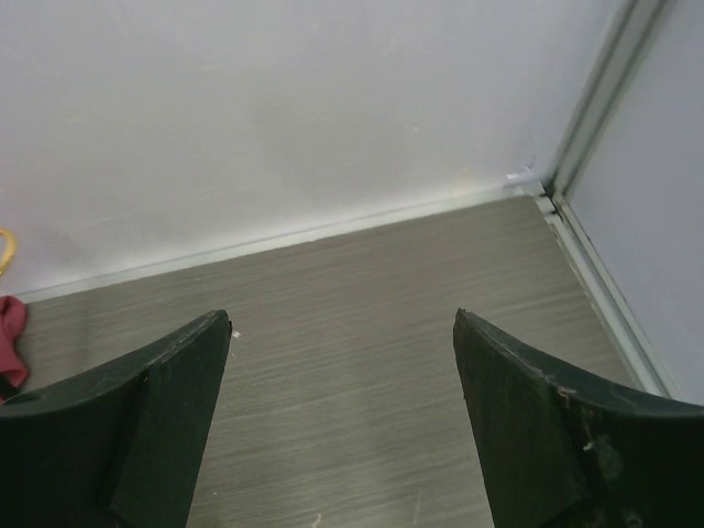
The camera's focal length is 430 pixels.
- Of point x=143, y=314 and point x=241, y=481, which one is farther from the camera?
= point x=143, y=314
- am i right that point x=488, y=185 is further from camera than point x=371, y=415
= Yes.
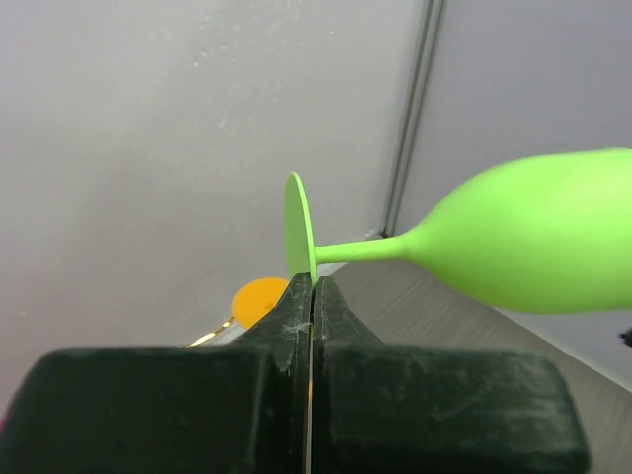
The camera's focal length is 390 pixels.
- Of point x=586, y=375 and point x=102, y=332, which one is farther from the camera?
= point x=586, y=375
- am i right that point x=39, y=25 is further from camera than point x=254, y=273
= No.
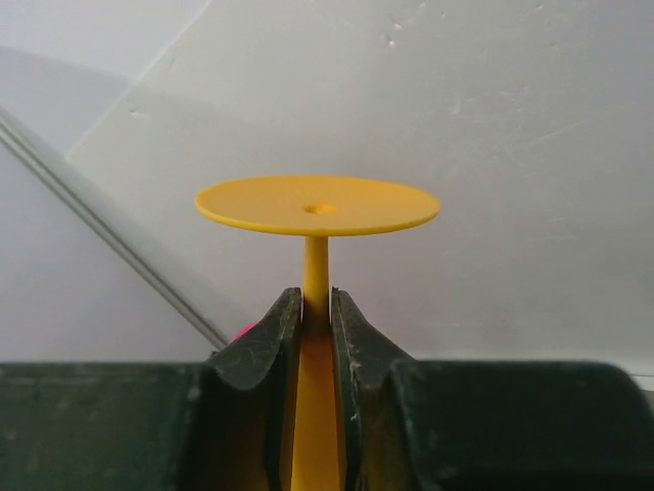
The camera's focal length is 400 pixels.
- Of point x=59, y=80 and point x=571, y=234, which one is farther from the camera?
= point x=59, y=80
- am i right that point x=364, y=338 is further from camera than point x=613, y=68
= No.
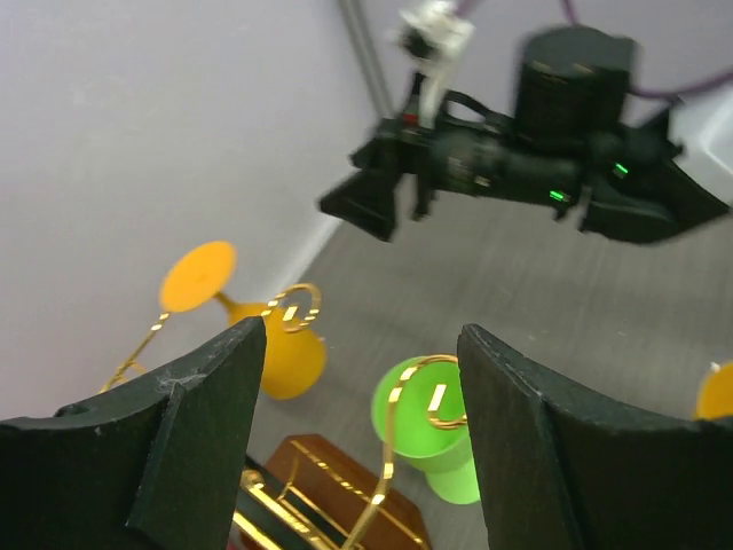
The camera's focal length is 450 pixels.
- Of point x=245, y=173 and point x=85, y=94, which one is farther from the camera?
= point x=245, y=173
- am i right that point x=564, y=143 is further from camera than point x=517, y=342
= No.
